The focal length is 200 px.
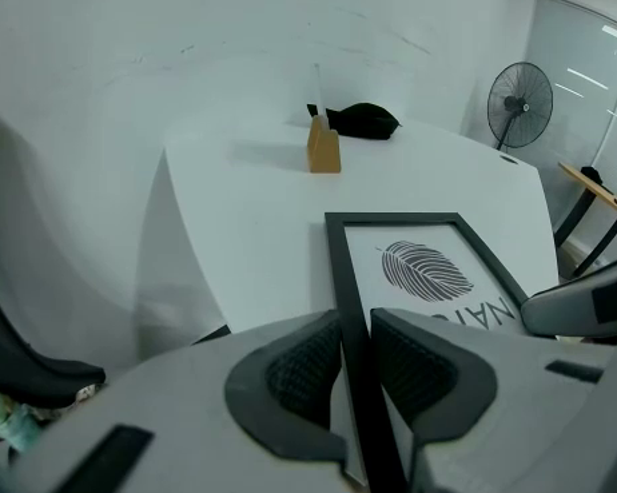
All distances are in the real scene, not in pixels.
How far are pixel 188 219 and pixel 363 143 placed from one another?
0.350 metres

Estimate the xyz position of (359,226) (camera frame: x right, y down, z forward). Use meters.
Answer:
(0.047, -0.018, 0.182)

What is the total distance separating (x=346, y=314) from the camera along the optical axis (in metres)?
0.119

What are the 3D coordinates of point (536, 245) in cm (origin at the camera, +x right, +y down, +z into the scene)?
(29.2, 1.3, 16.5)

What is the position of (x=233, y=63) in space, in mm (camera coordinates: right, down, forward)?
(-172, -353, 306)

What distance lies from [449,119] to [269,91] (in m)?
1.374

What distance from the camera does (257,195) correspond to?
22.9 centimetres

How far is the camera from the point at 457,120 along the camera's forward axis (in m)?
1.140

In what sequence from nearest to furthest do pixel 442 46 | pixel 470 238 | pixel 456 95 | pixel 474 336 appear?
pixel 474 336 < pixel 470 238 < pixel 442 46 < pixel 456 95

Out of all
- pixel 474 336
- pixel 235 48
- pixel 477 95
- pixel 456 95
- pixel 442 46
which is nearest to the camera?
pixel 474 336

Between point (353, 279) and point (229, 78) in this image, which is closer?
point (353, 279)

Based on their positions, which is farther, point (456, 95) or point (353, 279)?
point (456, 95)

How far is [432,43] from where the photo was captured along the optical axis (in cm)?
50.3

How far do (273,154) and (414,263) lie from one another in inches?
10.95

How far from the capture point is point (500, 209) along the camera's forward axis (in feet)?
0.720

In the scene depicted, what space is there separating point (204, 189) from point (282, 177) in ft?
0.327

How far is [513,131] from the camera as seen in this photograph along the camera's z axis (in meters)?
1.087

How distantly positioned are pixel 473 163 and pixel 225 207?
516mm

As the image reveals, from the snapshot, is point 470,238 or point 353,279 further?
point 470,238

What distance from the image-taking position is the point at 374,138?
409 millimetres

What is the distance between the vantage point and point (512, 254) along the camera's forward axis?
158 millimetres

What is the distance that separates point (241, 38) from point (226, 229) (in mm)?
400

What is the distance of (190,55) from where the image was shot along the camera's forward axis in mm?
256
